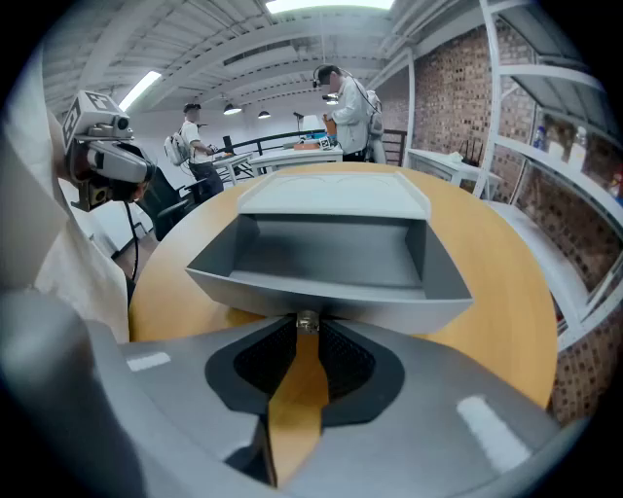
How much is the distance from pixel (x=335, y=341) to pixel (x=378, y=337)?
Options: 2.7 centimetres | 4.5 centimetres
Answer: 2.7 centimetres
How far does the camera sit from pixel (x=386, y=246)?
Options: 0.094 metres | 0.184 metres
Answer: 0.184 metres
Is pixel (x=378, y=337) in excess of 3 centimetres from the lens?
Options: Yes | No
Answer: Yes
